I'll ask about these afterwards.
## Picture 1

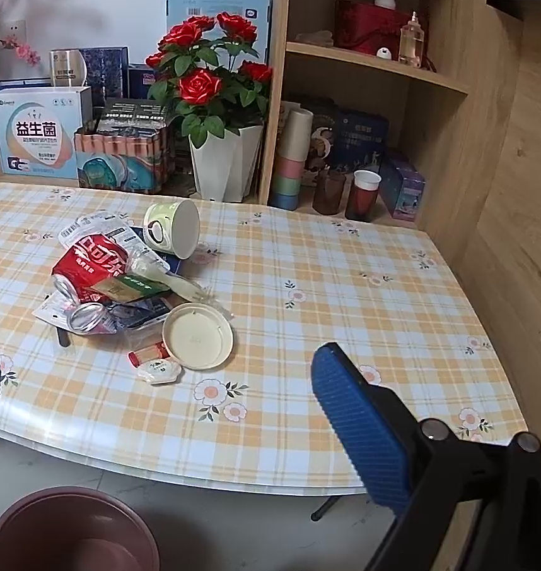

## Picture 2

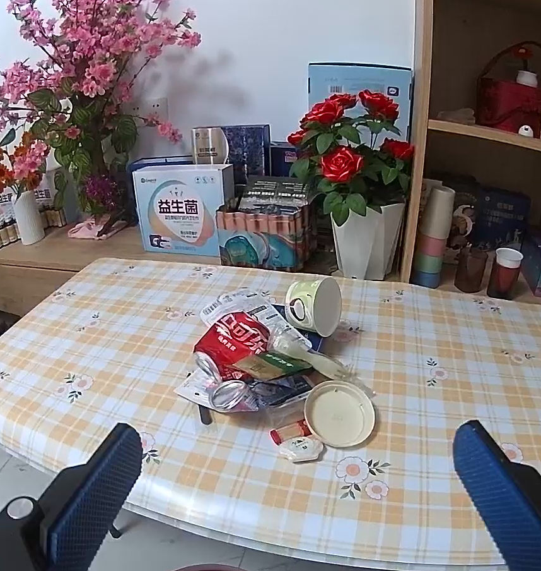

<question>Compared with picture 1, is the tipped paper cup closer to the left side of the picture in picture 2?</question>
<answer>no</answer>
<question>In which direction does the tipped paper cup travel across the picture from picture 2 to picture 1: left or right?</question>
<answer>left</answer>
